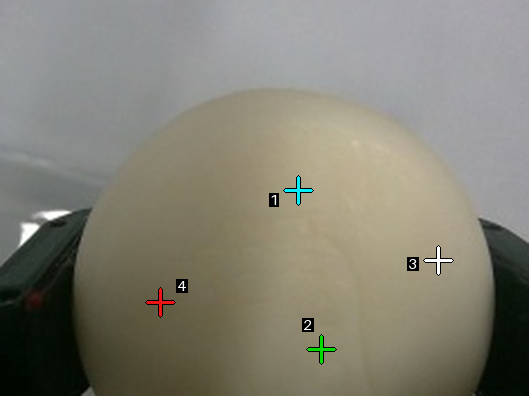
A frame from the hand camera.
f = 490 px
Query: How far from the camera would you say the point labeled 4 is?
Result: About 6.9 centimeters.
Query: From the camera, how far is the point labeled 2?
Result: About 6.8 centimeters.
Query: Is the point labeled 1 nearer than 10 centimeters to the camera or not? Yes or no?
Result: Yes.
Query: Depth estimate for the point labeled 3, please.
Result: About 7.2 centimeters.
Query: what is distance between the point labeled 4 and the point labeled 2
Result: About 2.4 centimeters.
